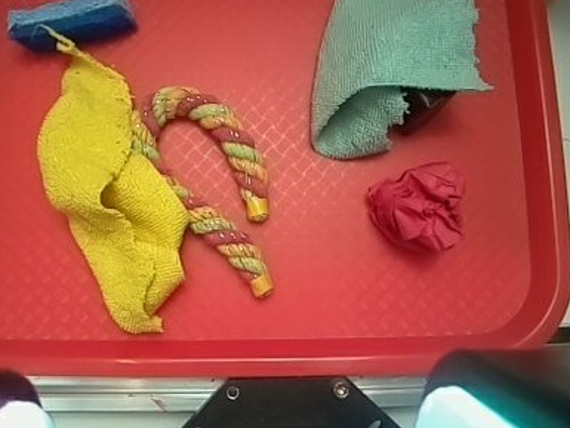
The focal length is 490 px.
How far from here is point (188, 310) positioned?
29.6 centimetres

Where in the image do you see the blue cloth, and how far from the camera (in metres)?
(390, 61), 0.283 metres

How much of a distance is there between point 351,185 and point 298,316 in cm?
8.8

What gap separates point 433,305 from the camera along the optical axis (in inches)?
12.37

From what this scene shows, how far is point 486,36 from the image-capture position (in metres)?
0.337

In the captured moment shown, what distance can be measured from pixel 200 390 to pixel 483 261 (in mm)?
195

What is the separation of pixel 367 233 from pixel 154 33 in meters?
0.189

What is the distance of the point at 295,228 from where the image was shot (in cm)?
30.9

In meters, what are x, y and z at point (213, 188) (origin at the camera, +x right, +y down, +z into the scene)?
(-0.044, -0.016, 0.306)

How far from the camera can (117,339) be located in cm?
29.0

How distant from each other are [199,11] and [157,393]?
0.249 meters

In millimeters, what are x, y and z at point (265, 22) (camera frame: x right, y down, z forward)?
(-12, -126, 322)

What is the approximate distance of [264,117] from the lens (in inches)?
12.40

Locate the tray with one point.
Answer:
(213, 342)

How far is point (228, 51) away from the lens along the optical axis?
1.042ft

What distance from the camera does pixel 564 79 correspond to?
346 millimetres
